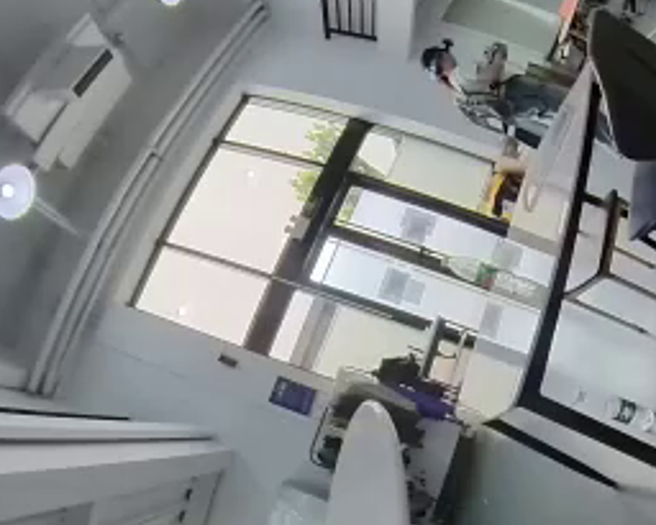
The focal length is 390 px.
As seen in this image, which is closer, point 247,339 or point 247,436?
point 247,436

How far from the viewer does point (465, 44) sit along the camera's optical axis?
612.5 cm

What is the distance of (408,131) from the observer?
5.850 metres

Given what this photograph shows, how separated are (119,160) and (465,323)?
5340 millimetres

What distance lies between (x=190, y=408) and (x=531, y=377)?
4.308 metres

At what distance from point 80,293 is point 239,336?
2.110 meters

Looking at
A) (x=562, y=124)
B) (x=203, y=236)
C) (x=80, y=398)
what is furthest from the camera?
(x=203, y=236)

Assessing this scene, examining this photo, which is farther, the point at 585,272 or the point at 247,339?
the point at 247,339

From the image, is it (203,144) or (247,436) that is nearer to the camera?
(247,436)

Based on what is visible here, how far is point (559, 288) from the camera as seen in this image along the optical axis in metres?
0.837

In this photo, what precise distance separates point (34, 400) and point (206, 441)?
2203mm

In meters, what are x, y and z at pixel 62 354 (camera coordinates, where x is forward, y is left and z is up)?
(4.483, 3.374, -0.954)

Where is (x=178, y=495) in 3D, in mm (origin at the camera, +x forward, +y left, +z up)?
(3598, 1714, -2369)

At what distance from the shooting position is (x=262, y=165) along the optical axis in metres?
6.071

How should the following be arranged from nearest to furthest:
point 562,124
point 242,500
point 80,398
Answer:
point 562,124 < point 242,500 < point 80,398

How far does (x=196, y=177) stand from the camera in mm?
6091

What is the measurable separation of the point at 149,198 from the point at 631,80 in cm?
574.9

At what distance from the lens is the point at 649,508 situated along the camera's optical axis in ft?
2.851

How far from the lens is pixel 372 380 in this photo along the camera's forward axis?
384.1 cm

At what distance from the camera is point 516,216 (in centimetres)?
155.9

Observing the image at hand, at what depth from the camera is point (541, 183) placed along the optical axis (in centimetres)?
127.5

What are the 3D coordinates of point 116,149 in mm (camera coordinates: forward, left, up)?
(5723, 3088, 1758)

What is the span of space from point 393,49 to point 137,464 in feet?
21.098
